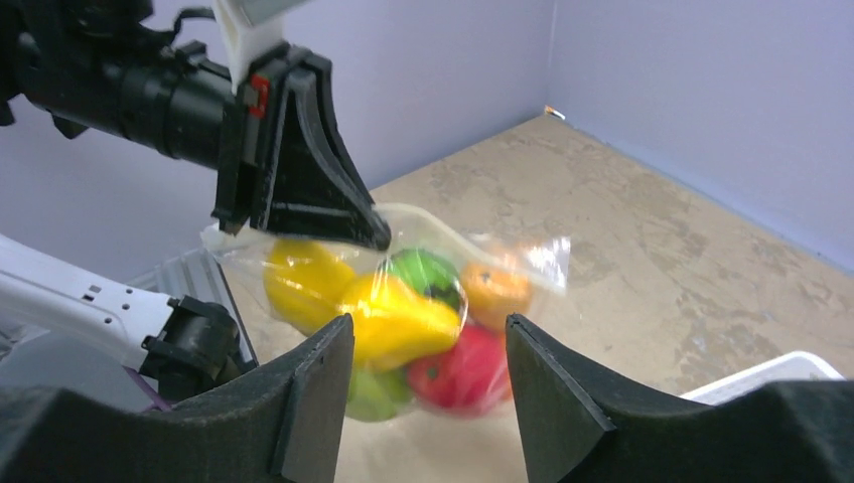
teleop check: sideways distance from claw to the green fruit located at (416, 266)? I need it in millimeters. Return JSON. Positive means right.
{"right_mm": -11}
